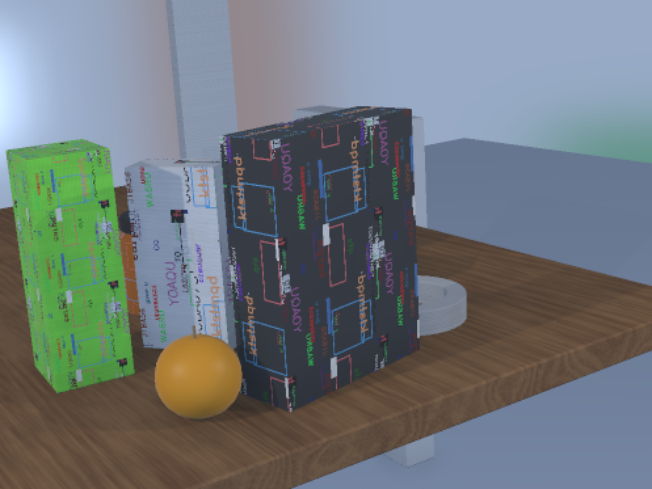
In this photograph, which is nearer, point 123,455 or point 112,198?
point 123,455

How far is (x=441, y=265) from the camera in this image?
113.0 centimetres

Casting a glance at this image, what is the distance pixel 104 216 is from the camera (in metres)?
0.82

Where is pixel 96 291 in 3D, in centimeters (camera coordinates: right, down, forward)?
(-19.6, 4.1, 82.6)

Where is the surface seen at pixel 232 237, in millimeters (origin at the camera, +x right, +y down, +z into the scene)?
(-73, -5, 771)

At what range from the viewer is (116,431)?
0.75 metres

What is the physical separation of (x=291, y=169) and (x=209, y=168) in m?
0.14

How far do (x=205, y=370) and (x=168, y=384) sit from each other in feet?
0.10

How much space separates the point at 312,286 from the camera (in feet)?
2.53

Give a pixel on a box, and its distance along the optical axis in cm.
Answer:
[322, 251], 77.3 cm

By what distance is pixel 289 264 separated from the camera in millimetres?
748

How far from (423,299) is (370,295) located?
0.19 meters

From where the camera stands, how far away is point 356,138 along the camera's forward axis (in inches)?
30.83

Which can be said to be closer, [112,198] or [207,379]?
[207,379]

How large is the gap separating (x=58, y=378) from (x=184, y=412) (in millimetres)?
143

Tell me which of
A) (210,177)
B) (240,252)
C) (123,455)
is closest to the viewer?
(123,455)

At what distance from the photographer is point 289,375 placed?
766 mm

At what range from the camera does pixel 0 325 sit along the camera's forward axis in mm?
1003
